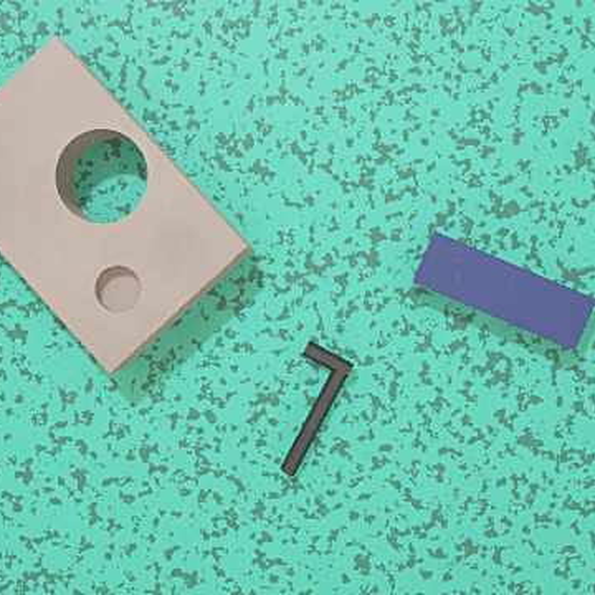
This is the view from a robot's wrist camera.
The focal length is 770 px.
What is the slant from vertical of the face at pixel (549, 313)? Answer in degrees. 90
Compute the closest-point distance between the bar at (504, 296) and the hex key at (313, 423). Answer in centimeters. 4.0
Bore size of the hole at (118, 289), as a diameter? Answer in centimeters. 1.8
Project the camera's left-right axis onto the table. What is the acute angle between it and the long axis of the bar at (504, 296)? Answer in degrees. 23
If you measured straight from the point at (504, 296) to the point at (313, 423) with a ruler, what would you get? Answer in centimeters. 9.0
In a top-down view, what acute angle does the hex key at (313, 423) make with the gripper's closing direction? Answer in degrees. 62
